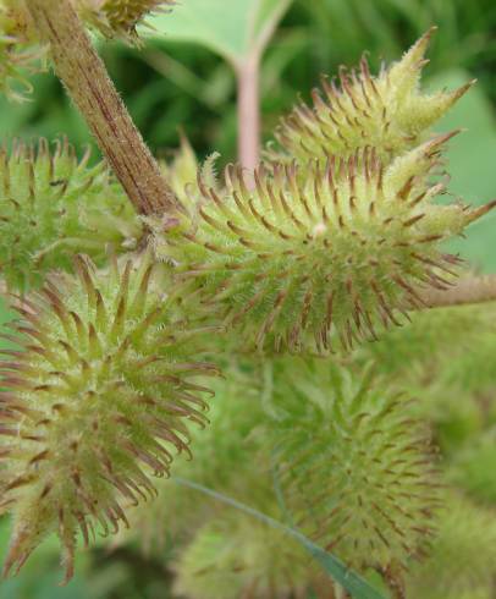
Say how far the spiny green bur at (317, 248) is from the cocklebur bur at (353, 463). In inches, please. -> ~1.0 inches
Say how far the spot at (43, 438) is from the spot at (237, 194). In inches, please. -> ~1.0 inches
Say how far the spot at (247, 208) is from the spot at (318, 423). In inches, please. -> ~1.1 inches
